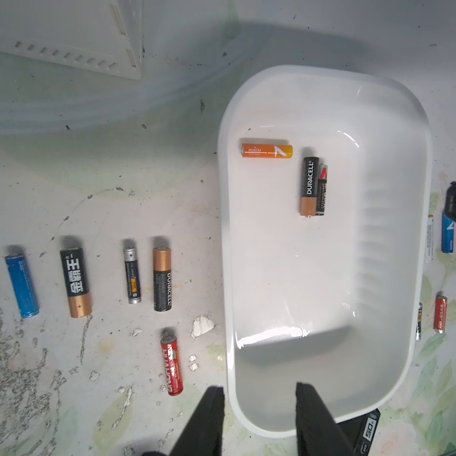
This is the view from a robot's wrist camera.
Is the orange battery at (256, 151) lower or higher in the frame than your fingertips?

higher

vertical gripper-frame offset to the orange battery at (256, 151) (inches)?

up: 2.2 in

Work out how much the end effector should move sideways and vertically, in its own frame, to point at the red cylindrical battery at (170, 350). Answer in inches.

left: 3.0 in, then down: 3.4 in

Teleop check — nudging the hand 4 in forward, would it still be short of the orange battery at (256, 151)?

yes

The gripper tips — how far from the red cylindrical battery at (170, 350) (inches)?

approximately 5.8 in

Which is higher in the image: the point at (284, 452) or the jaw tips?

the jaw tips

